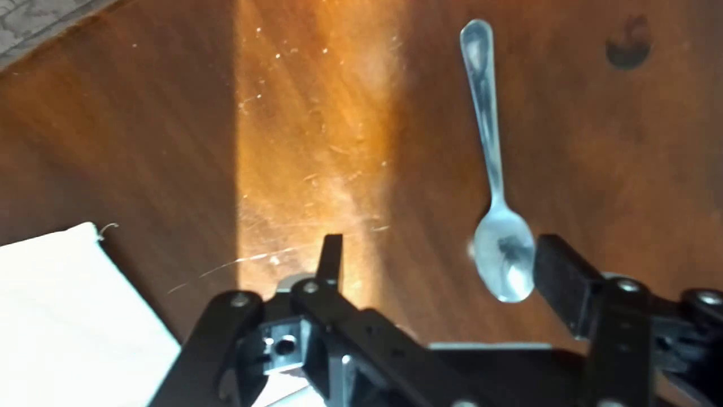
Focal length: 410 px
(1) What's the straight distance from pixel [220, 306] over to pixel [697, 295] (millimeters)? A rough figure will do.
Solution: 128 mm
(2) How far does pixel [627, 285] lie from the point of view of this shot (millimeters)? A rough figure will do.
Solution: 118 mm
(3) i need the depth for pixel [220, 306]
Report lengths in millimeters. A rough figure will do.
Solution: 108 mm
